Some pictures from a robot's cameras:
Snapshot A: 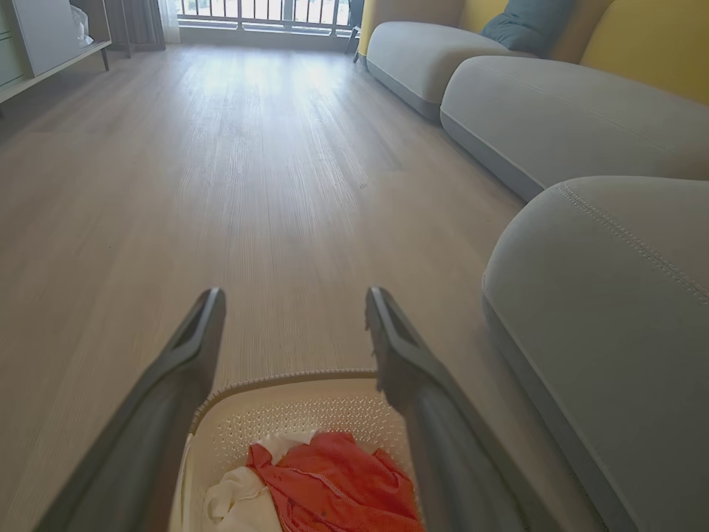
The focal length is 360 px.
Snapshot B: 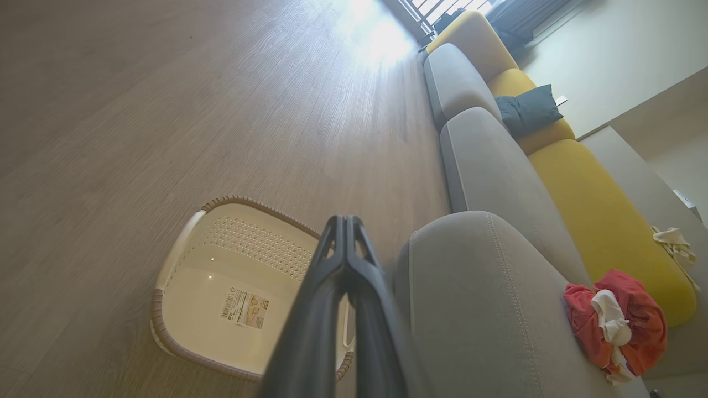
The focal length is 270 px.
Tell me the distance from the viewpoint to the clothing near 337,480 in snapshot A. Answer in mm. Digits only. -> 456
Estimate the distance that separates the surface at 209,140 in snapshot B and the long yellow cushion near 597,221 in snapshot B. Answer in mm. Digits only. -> 1588
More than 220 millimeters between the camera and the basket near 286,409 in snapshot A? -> yep
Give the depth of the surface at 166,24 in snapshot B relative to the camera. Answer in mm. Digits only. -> 686
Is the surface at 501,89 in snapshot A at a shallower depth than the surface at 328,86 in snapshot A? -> yep
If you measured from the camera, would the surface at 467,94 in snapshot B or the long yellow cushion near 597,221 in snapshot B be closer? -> long yellow cushion near 597,221 in snapshot B
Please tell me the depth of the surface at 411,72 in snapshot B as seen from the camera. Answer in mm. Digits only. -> 2090
